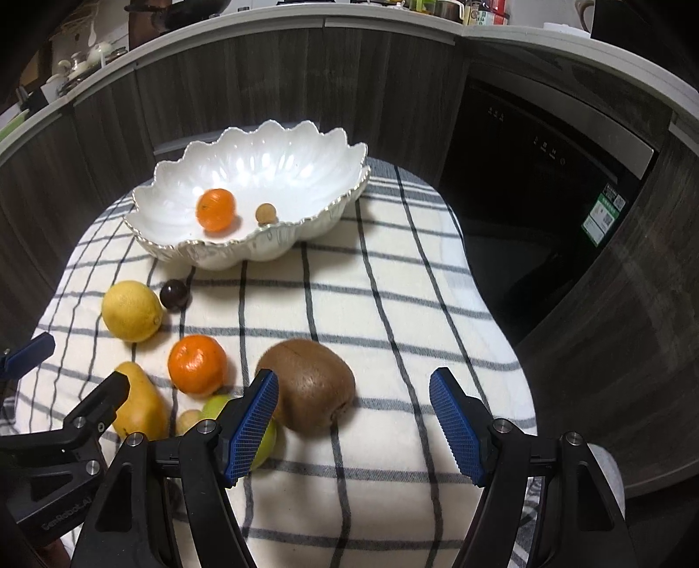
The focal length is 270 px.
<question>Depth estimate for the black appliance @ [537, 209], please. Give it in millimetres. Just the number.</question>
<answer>385</answer>
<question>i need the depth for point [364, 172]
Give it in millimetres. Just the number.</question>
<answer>244</answer>
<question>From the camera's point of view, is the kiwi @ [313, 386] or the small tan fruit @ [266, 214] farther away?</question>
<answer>small tan fruit</answer>
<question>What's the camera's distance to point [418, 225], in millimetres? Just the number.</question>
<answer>306</answer>
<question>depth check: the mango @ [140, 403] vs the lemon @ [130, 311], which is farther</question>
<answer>lemon</answer>
